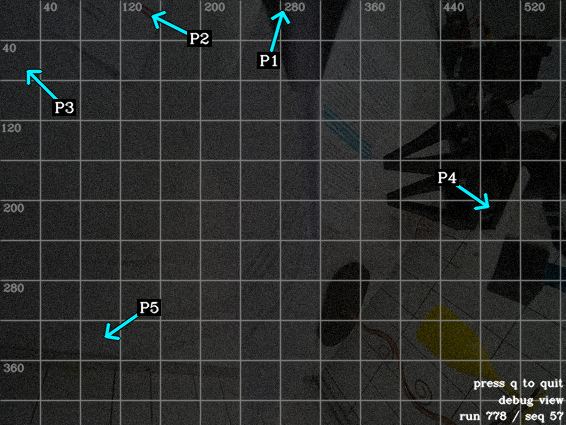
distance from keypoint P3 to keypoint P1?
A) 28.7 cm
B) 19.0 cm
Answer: A
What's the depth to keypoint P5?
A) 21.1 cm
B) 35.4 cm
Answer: B
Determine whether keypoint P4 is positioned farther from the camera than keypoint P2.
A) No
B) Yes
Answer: A
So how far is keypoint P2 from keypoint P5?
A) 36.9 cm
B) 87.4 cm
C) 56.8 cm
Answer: A
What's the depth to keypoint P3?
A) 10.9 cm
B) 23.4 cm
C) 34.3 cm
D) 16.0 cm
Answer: B
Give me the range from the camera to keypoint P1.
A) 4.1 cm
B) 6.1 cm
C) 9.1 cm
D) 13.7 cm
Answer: B
